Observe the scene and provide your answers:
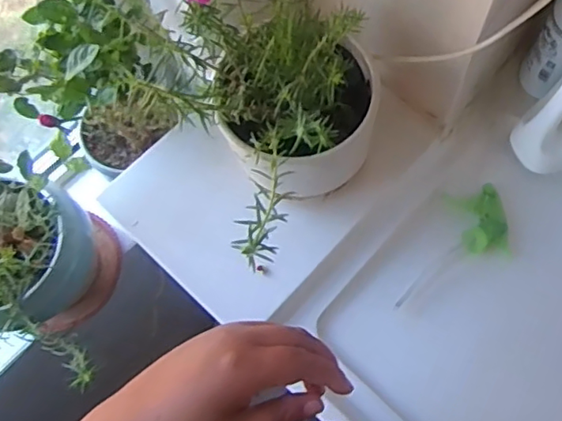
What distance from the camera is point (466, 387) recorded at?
0.62 m

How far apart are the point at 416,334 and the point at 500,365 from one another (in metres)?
0.10

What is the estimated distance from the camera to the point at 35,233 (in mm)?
747

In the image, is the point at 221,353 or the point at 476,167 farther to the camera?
the point at 476,167

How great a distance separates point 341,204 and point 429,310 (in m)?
0.16

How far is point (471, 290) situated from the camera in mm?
647

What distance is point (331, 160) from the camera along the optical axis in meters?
0.62

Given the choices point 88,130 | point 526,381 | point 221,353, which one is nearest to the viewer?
point 221,353

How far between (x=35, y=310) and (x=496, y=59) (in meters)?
0.64

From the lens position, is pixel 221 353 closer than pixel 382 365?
Yes

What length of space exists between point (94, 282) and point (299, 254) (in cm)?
35.4

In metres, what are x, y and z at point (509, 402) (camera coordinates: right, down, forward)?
(0.255, 0.214, 0.613)

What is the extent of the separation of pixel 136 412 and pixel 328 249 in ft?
1.11

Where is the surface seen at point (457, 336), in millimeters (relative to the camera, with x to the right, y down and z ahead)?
(203, 145, 637)

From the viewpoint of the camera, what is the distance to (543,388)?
0.61 meters

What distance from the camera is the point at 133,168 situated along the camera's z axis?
2.336 feet

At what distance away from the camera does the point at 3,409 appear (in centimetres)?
86.9

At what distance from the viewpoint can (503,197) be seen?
2.201 feet

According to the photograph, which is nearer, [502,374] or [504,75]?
[502,374]

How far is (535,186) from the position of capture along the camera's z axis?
67.3cm

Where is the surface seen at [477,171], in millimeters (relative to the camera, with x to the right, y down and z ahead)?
(245, -48, 680)

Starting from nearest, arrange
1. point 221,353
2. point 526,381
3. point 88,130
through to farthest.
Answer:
point 221,353 < point 526,381 < point 88,130

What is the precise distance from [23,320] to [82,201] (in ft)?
0.81
